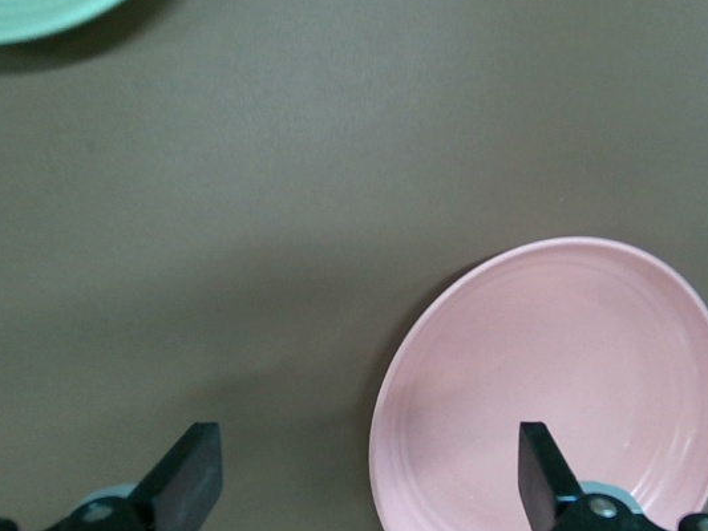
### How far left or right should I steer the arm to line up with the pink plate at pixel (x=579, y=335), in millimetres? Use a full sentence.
The lateral offset of the pink plate at pixel (x=579, y=335) from the gripper fingertips is 106 millimetres to the right.

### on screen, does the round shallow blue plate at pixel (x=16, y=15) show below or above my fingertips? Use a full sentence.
In the shot, the round shallow blue plate at pixel (x=16, y=15) is above the fingertips.

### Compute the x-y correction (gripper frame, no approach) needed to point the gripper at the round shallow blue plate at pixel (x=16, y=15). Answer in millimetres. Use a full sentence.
The gripper should go 139 millimetres to the left and 146 millimetres up.

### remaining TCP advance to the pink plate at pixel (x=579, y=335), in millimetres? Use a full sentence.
The fingertips would draw even with the pink plate at pixel (x=579, y=335) after a forward move of 115 millimetres.

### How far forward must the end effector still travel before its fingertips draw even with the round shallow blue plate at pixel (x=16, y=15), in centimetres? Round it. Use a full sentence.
In the pointing direction, the distance still to close between the jaws and the round shallow blue plate at pixel (x=16, y=15) is 5 centimetres.

